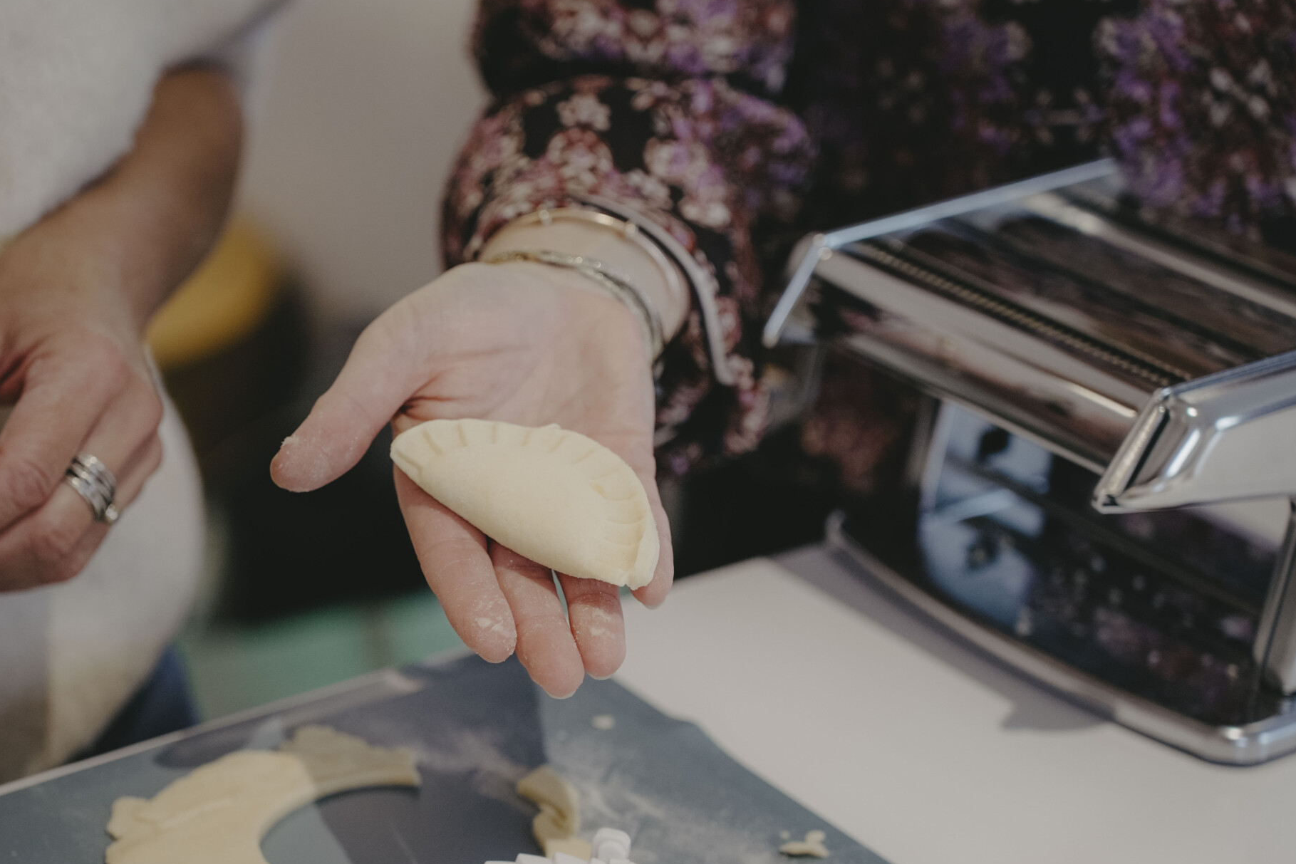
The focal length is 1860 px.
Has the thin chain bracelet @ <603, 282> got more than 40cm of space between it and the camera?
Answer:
Yes
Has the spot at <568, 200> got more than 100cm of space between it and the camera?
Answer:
No
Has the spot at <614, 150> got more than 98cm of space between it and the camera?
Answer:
No
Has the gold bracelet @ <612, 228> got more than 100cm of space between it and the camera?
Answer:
No
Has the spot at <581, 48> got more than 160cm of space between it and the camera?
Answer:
No
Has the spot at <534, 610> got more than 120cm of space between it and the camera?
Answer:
No
